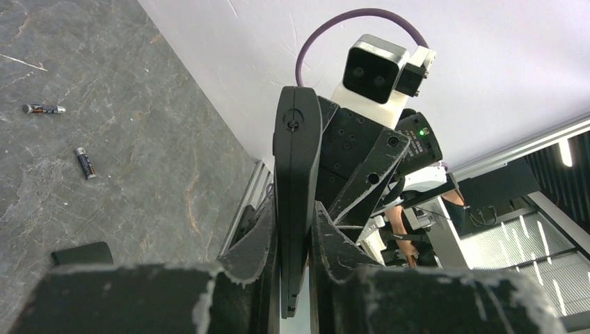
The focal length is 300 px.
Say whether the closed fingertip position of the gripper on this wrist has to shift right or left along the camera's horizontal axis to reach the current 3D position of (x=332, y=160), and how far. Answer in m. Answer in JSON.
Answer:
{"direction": "right", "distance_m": 0.028}

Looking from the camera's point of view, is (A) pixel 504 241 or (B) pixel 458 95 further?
(A) pixel 504 241

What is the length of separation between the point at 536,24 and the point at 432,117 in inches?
11.14

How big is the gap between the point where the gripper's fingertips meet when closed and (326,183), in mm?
91

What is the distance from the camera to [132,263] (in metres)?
0.382

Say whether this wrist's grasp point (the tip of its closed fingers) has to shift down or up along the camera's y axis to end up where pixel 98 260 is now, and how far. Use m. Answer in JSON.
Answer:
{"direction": "down", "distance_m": 0.087}

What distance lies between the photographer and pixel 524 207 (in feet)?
14.104

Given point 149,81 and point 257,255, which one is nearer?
point 257,255

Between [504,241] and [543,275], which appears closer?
[543,275]

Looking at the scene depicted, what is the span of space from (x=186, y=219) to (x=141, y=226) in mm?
90

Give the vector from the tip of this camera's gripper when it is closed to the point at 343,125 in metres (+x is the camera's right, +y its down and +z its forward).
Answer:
(0.036, -0.052, 0.087)

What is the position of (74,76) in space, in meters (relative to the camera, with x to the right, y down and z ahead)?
(-0.322, -0.130, 0.424)

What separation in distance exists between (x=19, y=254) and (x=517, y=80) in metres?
0.943

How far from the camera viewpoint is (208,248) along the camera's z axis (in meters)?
0.517

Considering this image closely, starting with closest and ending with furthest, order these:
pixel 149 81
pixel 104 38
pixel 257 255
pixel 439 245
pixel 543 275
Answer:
pixel 257 255 < pixel 104 38 < pixel 149 81 < pixel 439 245 < pixel 543 275

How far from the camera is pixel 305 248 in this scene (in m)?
0.106

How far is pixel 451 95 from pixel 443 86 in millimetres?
32

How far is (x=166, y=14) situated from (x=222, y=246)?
54.7 cm

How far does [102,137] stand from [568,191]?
191.49 inches

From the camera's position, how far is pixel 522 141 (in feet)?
2.587

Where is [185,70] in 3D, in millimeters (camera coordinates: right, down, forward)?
(-271, -231, 710)

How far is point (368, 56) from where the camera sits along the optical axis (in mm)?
223

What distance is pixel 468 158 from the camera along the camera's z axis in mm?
826

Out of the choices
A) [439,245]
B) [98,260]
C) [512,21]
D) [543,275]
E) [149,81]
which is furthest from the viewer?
[543,275]

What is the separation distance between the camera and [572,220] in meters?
3.797

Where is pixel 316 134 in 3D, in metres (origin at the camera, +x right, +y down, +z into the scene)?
(0.005, -0.009, 0.085)

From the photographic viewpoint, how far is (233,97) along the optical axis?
780 millimetres
